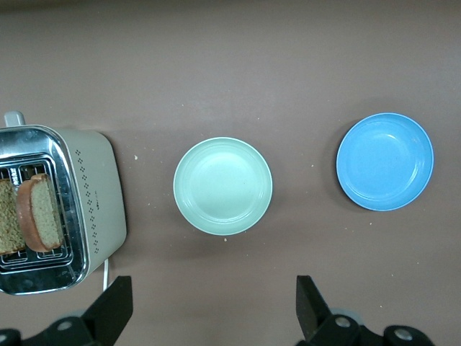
If the end effector travels 130 mm straight along where it's pointed, does it stop short of the toaster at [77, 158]? Format: JSON
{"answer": true}
Verify: TCP axis passes within 50 mm of the green plate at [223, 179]. Format: JSON
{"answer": true}
Please find the distance between the bread slice at [39, 220] and the gripper's fingertips. I need it in mm. Format: JSON
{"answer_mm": 323}
